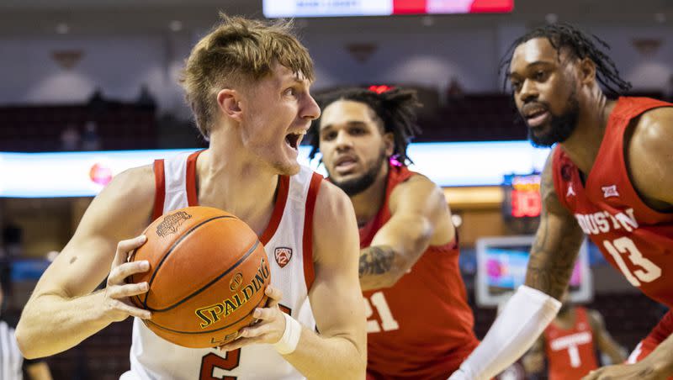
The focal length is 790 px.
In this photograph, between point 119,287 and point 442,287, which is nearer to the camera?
point 119,287

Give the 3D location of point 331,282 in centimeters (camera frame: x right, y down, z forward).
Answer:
(-2, 29, 252)

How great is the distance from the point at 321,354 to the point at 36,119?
50.6 ft

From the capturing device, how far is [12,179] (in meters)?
13.4

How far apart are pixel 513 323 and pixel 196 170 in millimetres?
1551

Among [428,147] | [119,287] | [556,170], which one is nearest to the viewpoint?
[119,287]

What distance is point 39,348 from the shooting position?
230 centimetres

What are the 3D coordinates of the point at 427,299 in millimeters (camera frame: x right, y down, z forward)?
(421, 506, 3645)

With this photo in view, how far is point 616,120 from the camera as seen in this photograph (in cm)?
312

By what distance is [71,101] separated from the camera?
691 inches

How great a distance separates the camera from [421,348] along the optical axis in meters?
3.61

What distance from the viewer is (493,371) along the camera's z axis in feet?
10.6

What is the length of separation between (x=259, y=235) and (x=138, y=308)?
2.13 feet

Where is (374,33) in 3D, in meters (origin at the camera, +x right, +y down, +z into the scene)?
(0.88, -3.62, 18.25)

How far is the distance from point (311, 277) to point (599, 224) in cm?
135

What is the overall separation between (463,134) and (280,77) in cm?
1205

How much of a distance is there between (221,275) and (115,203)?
634 mm

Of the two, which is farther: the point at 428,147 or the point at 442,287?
the point at 428,147

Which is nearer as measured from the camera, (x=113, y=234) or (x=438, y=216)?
(x=113, y=234)

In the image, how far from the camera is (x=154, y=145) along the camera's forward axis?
14039mm

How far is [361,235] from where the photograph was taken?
3.73 metres

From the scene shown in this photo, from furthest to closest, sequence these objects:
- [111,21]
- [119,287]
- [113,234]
[111,21] > [113,234] > [119,287]

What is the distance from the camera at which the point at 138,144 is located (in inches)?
554
